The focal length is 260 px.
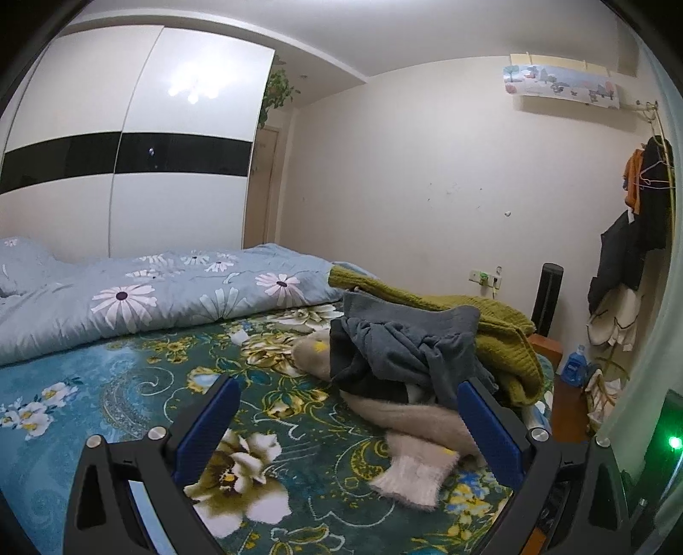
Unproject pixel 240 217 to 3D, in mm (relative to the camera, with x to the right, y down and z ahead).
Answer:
(-703, -545, 1595)

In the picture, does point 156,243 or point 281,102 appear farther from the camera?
point 281,102

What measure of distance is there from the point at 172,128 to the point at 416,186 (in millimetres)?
1817

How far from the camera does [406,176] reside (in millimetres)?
1932

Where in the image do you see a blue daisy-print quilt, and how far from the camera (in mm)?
(140,294), 488 mm

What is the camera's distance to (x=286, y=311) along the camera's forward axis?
2.384 ft

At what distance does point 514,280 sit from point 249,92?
223.2 cm

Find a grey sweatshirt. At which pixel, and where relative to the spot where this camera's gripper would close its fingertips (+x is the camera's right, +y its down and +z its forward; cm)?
[410,341], offset (8.0, 1.7, 18.4)

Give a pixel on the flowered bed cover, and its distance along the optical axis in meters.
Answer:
(127, 384), 0.312 meters

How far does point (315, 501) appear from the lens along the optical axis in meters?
0.213

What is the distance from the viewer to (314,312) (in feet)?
2.434

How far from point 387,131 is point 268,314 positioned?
2065mm

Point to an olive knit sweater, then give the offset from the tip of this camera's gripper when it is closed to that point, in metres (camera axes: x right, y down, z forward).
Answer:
[495, 324], offset (0.214, 0.001, 0.197)

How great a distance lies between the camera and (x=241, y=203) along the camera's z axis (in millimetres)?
1567

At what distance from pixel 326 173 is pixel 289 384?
98.90 inches

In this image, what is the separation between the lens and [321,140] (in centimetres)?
245.9

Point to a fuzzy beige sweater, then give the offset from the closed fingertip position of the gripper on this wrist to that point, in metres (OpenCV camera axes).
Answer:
(410,461), offset (0.074, 0.150, 0.120)

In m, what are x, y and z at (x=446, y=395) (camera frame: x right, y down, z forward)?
(0.120, 0.115, 0.280)

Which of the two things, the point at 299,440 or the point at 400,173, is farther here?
the point at 400,173

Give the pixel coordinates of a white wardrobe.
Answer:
(127, 140)

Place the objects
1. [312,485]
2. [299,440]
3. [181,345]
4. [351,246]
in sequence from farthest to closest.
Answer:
[351,246] > [181,345] > [299,440] > [312,485]

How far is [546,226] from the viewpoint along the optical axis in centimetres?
130.0

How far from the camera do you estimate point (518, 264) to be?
1.492 m
